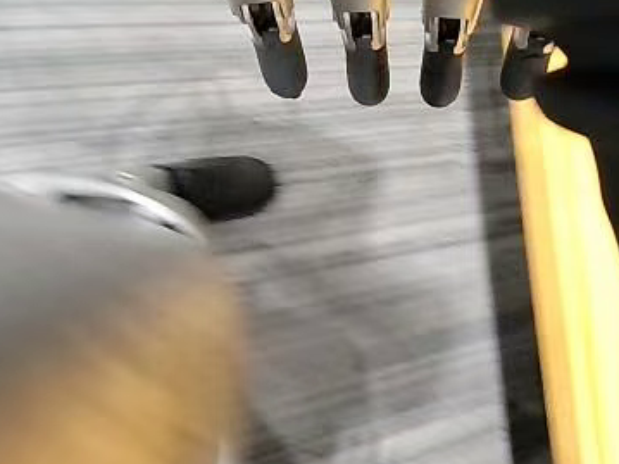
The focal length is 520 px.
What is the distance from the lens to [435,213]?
600 millimetres

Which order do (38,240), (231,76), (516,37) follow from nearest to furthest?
1. (516,37)
2. (38,240)
3. (231,76)

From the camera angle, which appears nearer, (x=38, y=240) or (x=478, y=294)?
(x=38, y=240)

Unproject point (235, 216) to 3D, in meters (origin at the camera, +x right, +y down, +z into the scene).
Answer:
(-0.073, -0.018, 0.560)

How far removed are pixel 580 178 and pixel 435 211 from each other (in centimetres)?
20.0

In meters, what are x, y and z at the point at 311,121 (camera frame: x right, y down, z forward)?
(0.004, -0.123, 0.575)

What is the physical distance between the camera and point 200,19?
1.829ft

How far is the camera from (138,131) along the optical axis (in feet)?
1.79

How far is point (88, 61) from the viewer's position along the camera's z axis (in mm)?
542

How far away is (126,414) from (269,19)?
110 mm

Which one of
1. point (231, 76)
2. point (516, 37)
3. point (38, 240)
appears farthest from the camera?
point (231, 76)

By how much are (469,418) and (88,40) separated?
0.57 meters

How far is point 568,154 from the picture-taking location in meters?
0.42

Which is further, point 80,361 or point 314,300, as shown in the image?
point 314,300

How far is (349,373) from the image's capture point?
1.911ft

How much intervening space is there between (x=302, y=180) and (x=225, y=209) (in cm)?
8.6

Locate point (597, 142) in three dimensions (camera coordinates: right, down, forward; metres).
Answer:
(0.034, -0.011, 0.057)

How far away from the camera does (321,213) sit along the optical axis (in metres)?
0.58

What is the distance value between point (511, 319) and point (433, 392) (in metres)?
0.13

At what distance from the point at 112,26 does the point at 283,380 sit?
39.6 centimetres

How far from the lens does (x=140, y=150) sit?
1.797 ft

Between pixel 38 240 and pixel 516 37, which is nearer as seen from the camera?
pixel 516 37

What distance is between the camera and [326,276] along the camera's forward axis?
578mm
